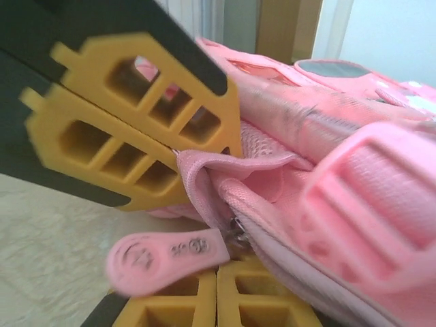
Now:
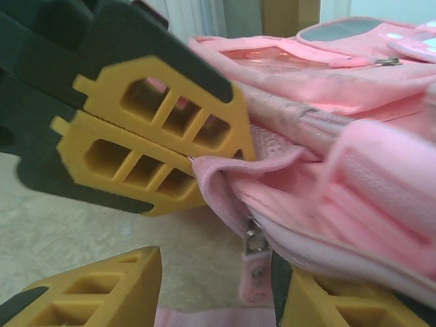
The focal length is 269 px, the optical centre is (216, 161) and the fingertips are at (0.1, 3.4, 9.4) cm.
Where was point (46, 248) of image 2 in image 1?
[16, 253]
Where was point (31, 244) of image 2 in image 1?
[1, 246]
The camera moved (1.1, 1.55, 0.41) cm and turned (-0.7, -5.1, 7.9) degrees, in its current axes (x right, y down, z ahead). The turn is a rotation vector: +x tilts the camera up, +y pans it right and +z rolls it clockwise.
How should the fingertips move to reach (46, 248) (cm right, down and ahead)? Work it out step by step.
In image 1: (16, 253)
Lens distortion: small
With the camera's turn undone = (16, 253) rotated by (0.7, 5.1, -7.9) degrees = (65, 268)
Disparity in y = 268 − 248 = 20 px
Pixels from centre = 268 − 161 = 107 px
Depth = (focal length × move down − pixels from centre × move ahead) / disparity = (269 × 1.55 − 107 × 0.41) / 20 = (416.95 − 43.87) / 20 = 373.08 / 20 = 18.7 cm
Right of the camera = (x − centre x) × depth / focal length = (46 − 216) × 18.7 / 269 = -11.8 cm
Down from the camera = (y − centre y) × depth / focal length = (248 − 161) × 18.7 / 269 = 6.0 cm
From the fingertips = (right, down, depth) − fingertips = (-11.8, 6.0, 18.7) − (0.1, 3.4, 9.4) = (-11.9, 2.6, 9.3) cm
Is that point where the fingertips would close? no
